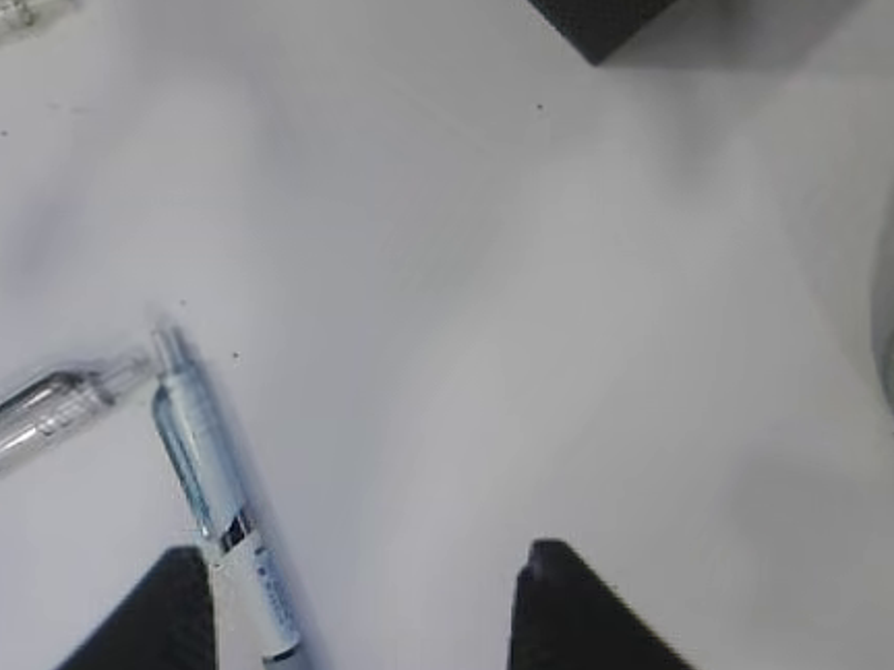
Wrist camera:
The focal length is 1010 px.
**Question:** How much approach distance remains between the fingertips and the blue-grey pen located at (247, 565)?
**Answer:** 12.8 centimeters

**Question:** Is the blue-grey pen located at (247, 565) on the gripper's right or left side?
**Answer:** left

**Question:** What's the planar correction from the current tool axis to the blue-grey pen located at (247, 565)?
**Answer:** left 2.9 centimeters and down 9.1 centimeters

